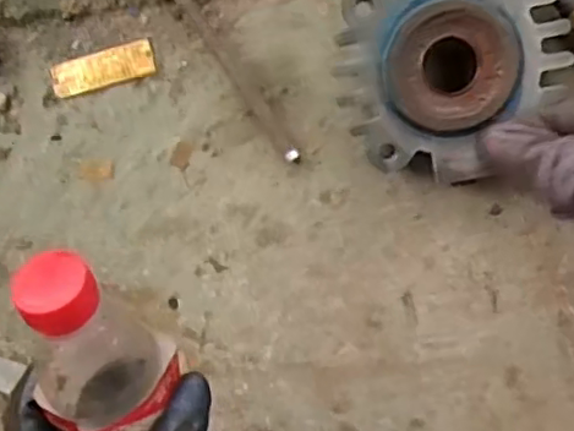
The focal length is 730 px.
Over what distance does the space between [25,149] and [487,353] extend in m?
0.362

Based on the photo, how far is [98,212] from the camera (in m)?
0.535

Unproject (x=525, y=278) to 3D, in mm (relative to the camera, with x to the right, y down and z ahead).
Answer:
(157, 41, 483)

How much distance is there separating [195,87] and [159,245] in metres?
0.117

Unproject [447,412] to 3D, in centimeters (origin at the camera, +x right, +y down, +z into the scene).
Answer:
(10.6, 13.0, 48.5)

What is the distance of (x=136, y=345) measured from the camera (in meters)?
0.337

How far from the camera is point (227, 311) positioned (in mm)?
503

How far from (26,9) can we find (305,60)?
0.214 m

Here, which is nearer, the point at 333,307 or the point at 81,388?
the point at 81,388

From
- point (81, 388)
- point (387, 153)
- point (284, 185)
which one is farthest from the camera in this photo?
point (284, 185)

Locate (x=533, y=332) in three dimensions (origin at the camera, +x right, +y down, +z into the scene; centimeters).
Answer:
(16.1, 7.6, 48.0)

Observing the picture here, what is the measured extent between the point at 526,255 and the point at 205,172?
0.747ft

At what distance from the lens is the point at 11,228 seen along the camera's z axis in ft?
1.795

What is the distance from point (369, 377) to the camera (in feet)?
1.623

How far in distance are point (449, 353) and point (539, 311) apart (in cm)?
6.4

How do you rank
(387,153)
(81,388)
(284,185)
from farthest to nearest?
(284,185) > (387,153) > (81,388)

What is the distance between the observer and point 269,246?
0.524m

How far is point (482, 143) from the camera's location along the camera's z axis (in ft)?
1.485

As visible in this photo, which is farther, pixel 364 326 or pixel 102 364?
pixel 364 326

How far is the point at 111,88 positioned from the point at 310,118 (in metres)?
0.148

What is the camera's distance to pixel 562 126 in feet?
1.435

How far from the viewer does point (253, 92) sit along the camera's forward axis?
0.509m

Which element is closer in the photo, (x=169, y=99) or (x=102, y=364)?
(x=102, y=364)
